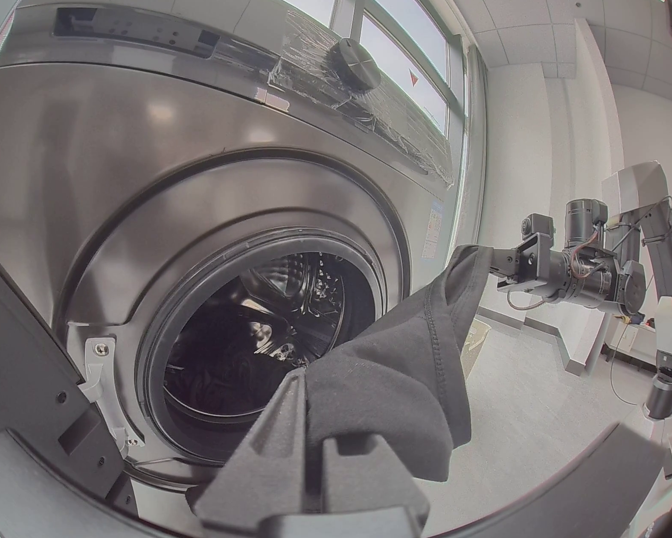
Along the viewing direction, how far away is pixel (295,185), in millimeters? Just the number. 184
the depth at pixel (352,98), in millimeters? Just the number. 181
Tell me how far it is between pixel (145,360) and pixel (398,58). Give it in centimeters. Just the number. 185.8
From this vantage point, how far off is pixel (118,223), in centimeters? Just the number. 9.7
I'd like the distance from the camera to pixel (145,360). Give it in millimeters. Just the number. 128
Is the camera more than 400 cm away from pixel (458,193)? No.
